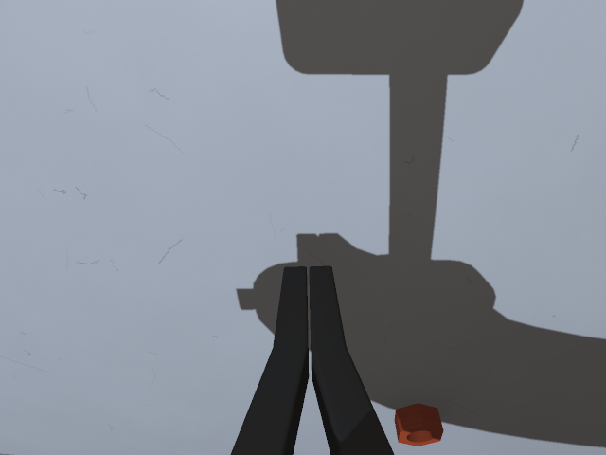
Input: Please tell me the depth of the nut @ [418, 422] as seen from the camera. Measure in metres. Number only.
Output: 0.226
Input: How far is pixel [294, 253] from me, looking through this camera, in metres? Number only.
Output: 0.155
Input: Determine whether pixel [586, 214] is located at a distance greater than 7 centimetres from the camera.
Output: Yes
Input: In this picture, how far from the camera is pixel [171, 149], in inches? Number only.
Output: 4.9
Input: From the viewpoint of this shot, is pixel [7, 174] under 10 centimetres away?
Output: No
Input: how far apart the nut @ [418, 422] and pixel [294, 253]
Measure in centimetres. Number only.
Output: 14.5
